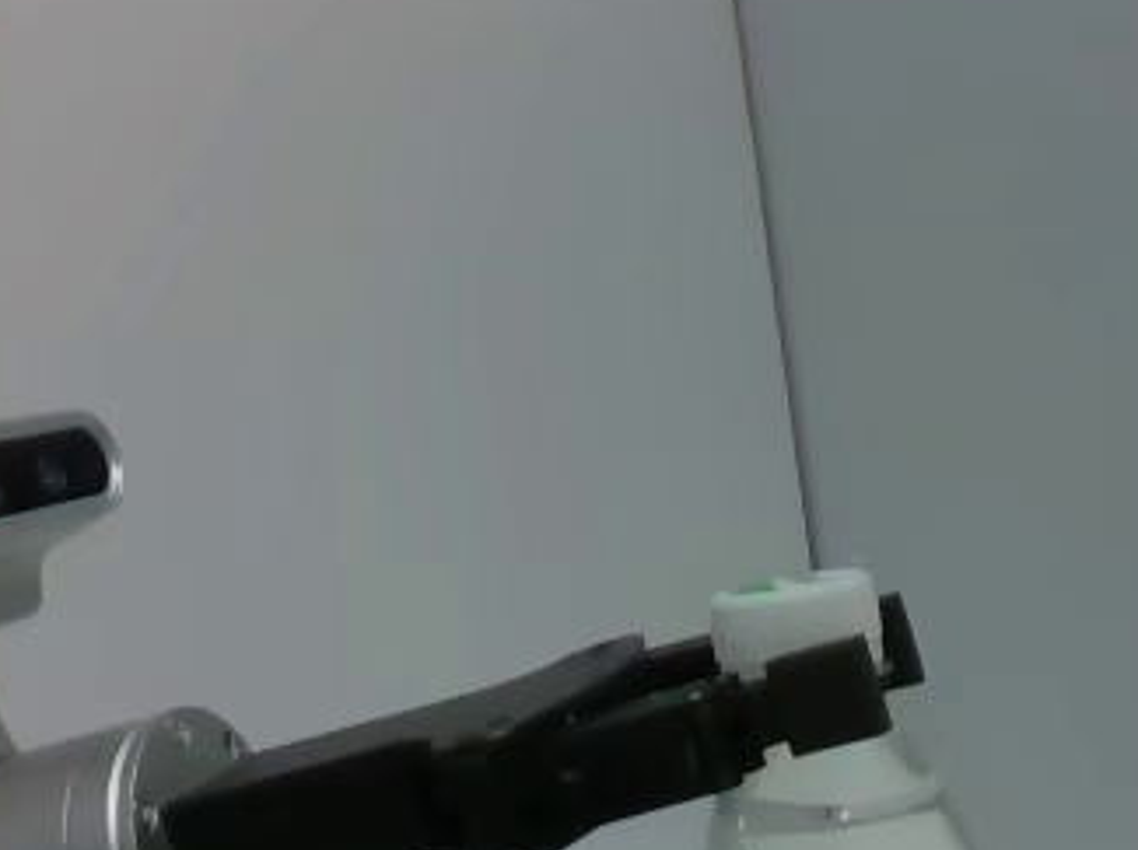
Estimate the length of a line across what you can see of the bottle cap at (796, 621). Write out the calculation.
True size ≈ 3.4 cm
Endpoints: (711, 629), (878, 614)
Apparent size = √((878 - 711)² + (629 - 614)²) = 168 px
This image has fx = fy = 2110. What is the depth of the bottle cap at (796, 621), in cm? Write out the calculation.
Depth = focal length · true size / apparent size = 2110 · 3.4 / 168 = 42.7 cm
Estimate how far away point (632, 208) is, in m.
0.919
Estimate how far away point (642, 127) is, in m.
0.922
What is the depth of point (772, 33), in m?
0.921
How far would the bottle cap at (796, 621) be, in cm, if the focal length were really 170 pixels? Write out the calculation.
Depth = focal length · true size / apparent size = 170 · 3.4 / 168 = 3.4 cm
